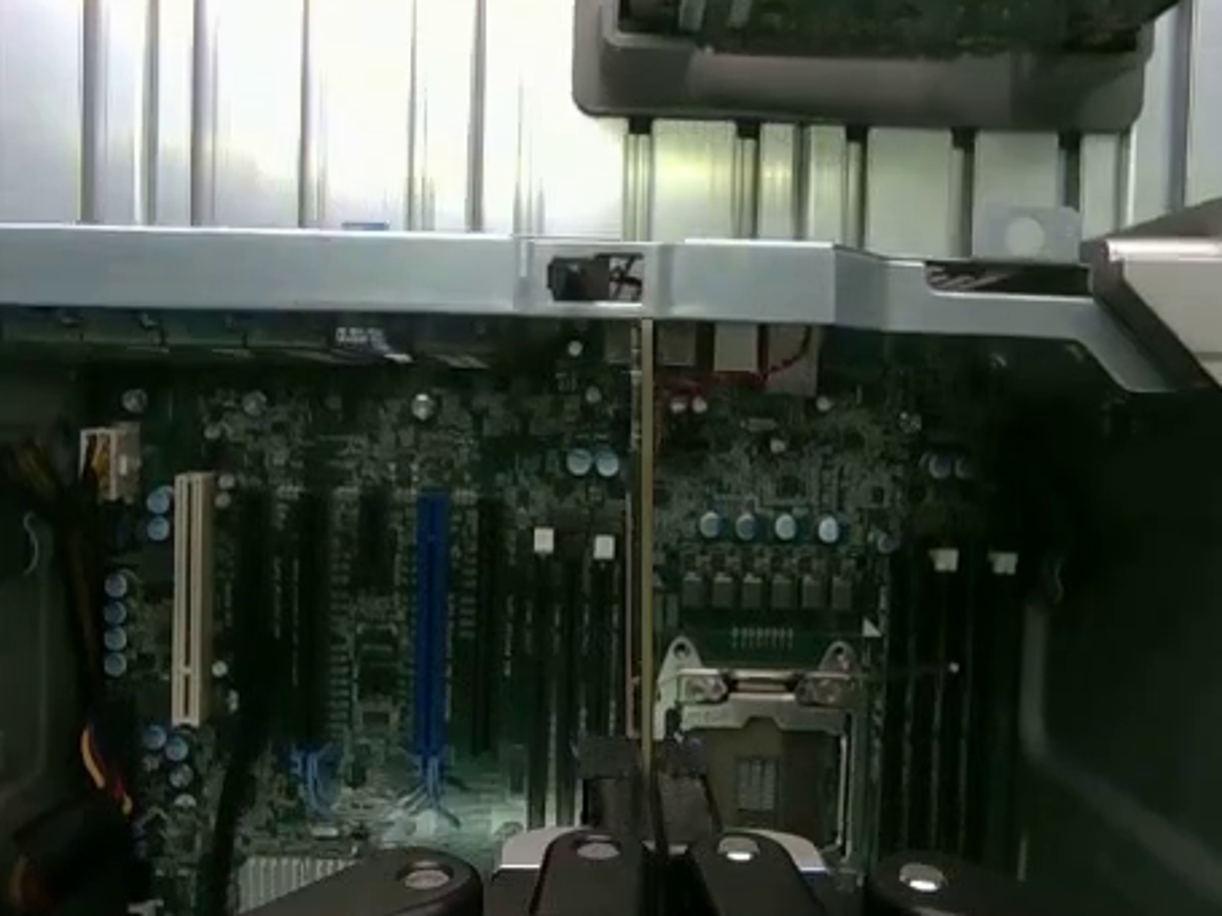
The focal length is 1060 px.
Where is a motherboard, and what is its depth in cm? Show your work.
Location: (371, 616)
Edge pixels: (105, 653), (1009, 548)
Size in pixels = √((1009 − 105)² + (653 − 548)²) = 910 px
True size ≈ 31.8 cm
Distance = focal length × true size ÷ size in pixels = 1060 × 31.8 ÷ 910 = 37.0 cm
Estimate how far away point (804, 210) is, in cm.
38.7
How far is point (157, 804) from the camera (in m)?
0.371
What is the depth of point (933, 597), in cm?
37.0
